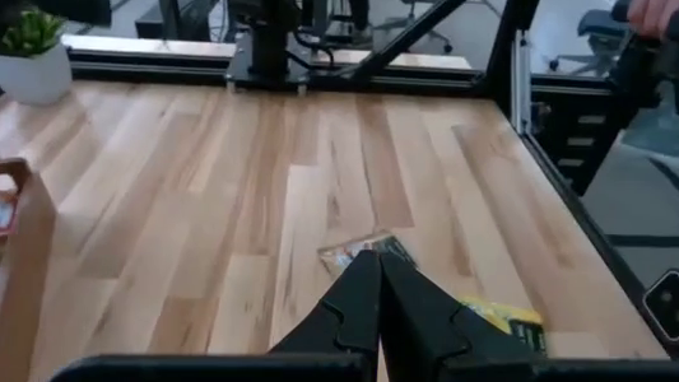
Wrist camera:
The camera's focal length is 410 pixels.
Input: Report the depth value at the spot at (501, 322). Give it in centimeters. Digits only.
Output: 32.8
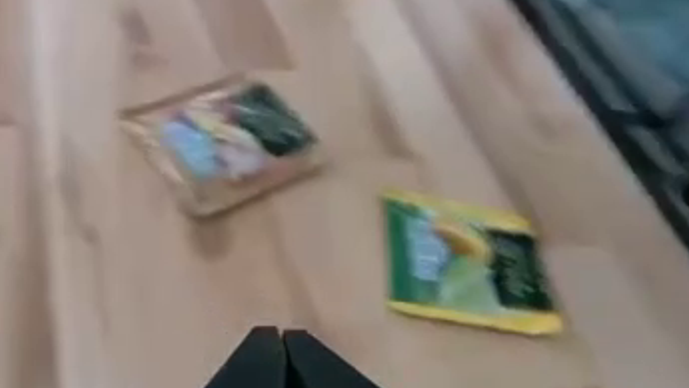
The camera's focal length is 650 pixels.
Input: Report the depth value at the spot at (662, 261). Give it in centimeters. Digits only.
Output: 34.9
